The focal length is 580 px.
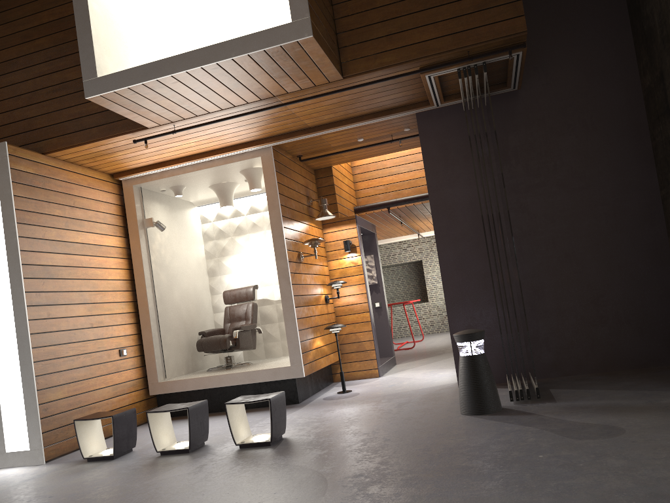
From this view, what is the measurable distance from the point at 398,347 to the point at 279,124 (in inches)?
273

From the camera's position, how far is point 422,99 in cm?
604

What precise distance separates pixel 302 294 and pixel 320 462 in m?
3.18

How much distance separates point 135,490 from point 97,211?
12.6ft

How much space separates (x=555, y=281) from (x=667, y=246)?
1.10 meters

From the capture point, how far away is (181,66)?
4.58m

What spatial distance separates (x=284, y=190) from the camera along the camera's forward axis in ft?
22.8

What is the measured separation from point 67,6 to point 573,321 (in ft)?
20.1

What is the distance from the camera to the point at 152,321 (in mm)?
7140

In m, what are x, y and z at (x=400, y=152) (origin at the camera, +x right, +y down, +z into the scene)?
(1.08, -2.08, 9.48)

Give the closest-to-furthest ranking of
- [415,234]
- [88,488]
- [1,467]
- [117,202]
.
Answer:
1. [88,488]
2. [1,467]
3. [117,202]
4. [415,234]

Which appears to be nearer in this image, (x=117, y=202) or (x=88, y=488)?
(x=88, y=488)

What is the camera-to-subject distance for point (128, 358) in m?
6.89

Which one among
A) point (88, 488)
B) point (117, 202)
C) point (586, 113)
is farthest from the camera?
point (117, 202)

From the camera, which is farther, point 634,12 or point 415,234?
point 415,234

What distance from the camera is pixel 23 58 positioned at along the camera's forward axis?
6108mm

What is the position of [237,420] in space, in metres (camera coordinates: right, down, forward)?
(-0.84, 1.20, 4.97)

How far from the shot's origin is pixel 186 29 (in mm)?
6489

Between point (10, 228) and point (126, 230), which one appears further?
point (126, 230)

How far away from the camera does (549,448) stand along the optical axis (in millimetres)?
3554

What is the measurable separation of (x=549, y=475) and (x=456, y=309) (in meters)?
3.33

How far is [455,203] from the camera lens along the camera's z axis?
6.32 metres

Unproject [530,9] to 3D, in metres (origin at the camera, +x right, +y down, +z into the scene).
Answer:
(2.07, -2.87, 6.13)
